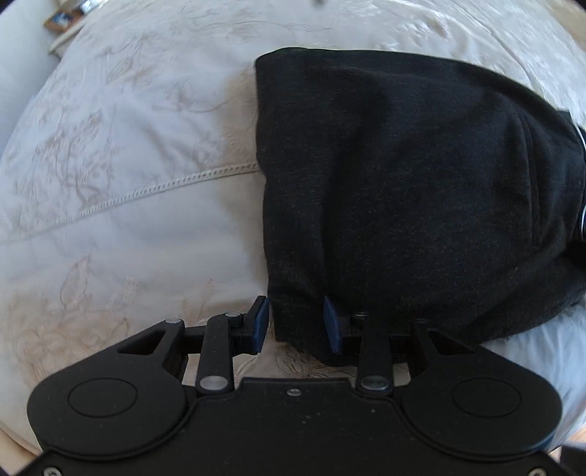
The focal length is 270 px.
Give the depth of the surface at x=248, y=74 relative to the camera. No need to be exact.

approximately 22 cm

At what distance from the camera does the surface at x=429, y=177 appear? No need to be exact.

approximately 14 cm

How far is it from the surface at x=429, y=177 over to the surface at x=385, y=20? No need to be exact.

approximately 26 cm

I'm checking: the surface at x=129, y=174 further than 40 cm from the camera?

no

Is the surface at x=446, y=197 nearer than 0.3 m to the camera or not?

yes

